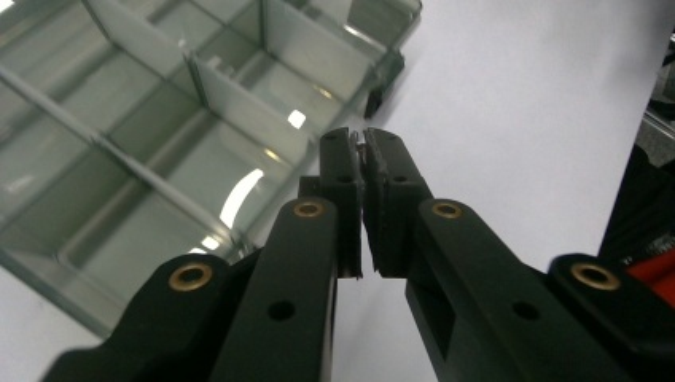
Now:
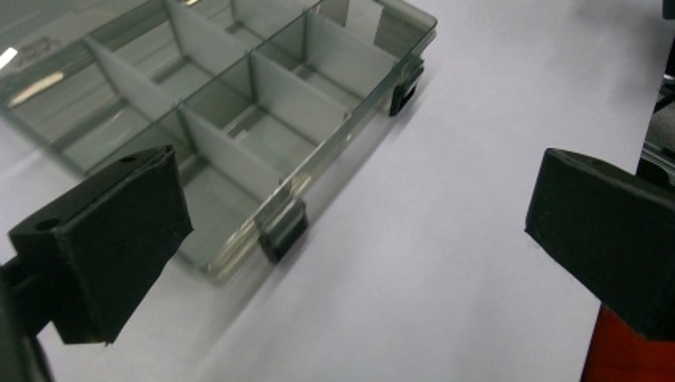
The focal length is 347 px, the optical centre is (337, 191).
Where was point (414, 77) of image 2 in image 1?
[393, 76]
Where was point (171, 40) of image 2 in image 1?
[89, 23]
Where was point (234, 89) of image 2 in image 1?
[175, 101]
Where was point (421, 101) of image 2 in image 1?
[400, 94]
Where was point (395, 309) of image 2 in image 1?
[368, 348]
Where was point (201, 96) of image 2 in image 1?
[129, 121]
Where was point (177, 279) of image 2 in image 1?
hidden
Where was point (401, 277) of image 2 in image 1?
[375, 312]
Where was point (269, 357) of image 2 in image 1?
out of view
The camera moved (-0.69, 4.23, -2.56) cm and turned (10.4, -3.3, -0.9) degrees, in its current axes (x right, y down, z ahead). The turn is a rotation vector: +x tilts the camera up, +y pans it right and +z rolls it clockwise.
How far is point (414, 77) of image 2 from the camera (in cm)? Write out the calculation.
Same point in image 1: (393, 76)
Lens distortion: small
Corrected for the turn = (393, 76) rotated by (-10.4, 3.3, 0.9) degrees = (412, 143)
Parallax in y = 143 - 77 = 66 px
Pixels from centre = 143 - 191 = -48 px
Depth = (focal length × move down - pixels from centre × move ahead) / parallax = (347 × 4.23 - (-48) × (-2.56)) / 66 = (1467.81 - 122.88) / 66 = 1344.93 / 66 = 20.4 cm
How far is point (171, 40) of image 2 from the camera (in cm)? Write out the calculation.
Same point in image 1: (89, 23)
Lens distortion: small
Corrected for the turn = (89, 23) rotated by (-10.4, 3.3, 0.9) degrees = (135, 96)
Parallax in y = 96 - 40 = 56 px
Pixels from centre = 96 - 191 = -95 px
Depth = (focal length × move down - pixels from centre × move ahead) / parallax = (347 × 4.23 - (-95) × (-2.56)) / 56 = (1467.81 - 243.2) / 56 = 1224.61 / 56 = 21.9 cm
